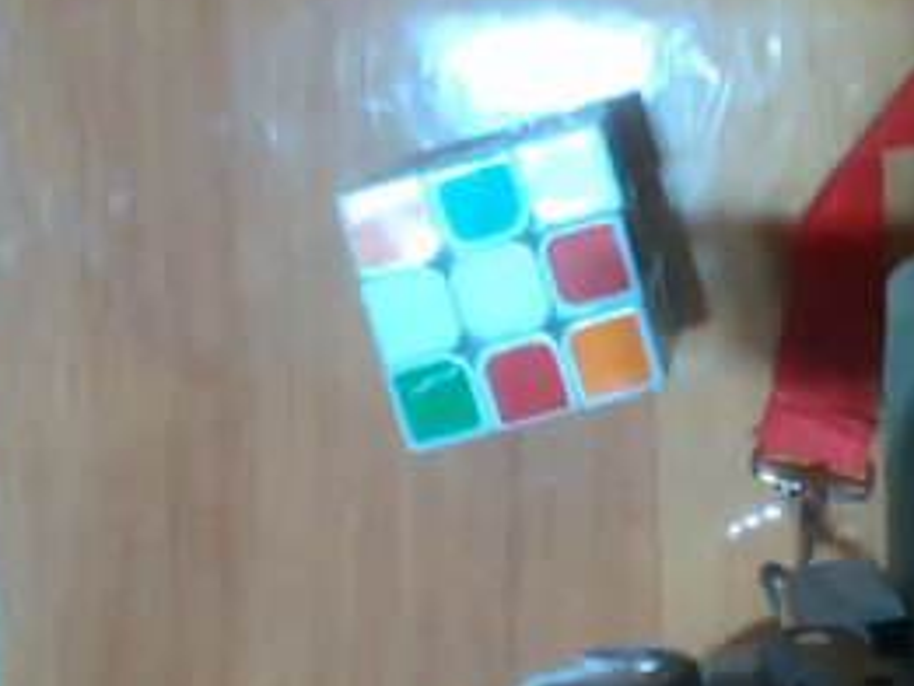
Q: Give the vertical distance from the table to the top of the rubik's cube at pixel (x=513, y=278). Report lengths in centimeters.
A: Its top is 6 cm up.
